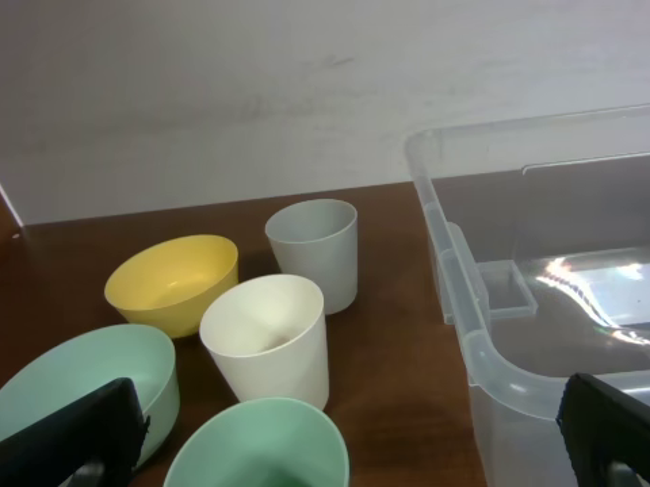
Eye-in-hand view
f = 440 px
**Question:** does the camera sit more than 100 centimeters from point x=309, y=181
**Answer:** no

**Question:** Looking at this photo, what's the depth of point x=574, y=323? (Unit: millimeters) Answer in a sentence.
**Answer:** The estimated depth of point x=574, y=323 from the camera is 322 millimeters.

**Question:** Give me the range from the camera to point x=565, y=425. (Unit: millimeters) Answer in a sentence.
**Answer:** The distance from the camera to point x=565, y=425 is 91 millimeters.

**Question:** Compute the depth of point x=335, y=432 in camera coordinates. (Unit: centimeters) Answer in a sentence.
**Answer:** Looking through the camera, point x=335, y=432 is about 18.3 centimeters away.

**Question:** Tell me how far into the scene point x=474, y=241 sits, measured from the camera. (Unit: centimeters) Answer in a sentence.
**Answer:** The distance between the lens and point x=474, y=241 is 38.4 centimeters.

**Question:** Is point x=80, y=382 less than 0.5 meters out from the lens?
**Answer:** yes

